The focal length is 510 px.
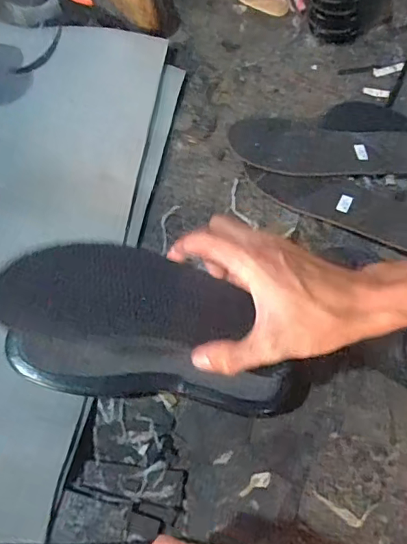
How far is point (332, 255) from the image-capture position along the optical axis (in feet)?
1.81

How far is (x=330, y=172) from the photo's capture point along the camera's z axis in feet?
1.93

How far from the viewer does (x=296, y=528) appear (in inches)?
18.69

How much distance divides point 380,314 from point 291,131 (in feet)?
1.06

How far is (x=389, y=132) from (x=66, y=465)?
1.697ft

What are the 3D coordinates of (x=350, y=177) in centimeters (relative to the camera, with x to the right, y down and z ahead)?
(17.5, -11.3, 59.2)

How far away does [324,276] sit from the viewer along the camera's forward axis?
1.251 ft

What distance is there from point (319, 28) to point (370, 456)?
1.748 ft

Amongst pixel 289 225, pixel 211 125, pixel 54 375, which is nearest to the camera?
pixel 54 375

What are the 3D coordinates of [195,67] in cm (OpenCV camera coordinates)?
(-1.1, -27.3, 64.8)

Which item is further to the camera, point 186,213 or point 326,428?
point 186,213

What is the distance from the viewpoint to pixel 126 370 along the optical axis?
18.57 inches

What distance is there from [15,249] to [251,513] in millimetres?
356

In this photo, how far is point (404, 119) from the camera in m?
0.63

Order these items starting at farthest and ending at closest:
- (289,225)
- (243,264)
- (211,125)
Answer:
(211,125), (289,225), (243,264)

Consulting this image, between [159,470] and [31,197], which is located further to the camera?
[31,197]

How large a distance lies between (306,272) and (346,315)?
4.1 cm

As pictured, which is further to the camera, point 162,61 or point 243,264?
point 162,61

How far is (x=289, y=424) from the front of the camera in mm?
505

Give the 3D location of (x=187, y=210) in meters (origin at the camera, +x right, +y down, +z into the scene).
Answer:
(-0.018, -0.073, 0.586)

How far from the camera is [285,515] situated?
18.75 inches

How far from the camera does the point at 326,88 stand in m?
0.65

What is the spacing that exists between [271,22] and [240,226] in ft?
1.42
